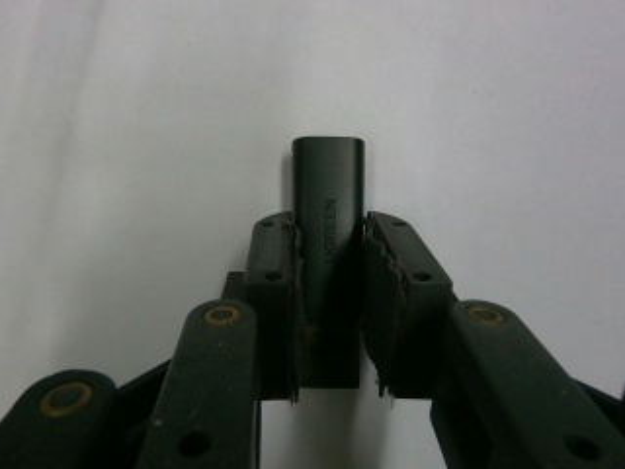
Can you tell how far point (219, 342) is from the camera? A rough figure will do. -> 62 millimetres
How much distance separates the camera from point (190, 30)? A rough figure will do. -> 120 millimetres
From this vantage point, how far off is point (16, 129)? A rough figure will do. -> 115 millimetres
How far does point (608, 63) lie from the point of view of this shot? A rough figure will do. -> 122 millimetres
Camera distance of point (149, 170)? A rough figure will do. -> 115 millimetres
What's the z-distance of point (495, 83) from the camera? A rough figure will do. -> 121 millimetres
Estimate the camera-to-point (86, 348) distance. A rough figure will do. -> 108 millimetres
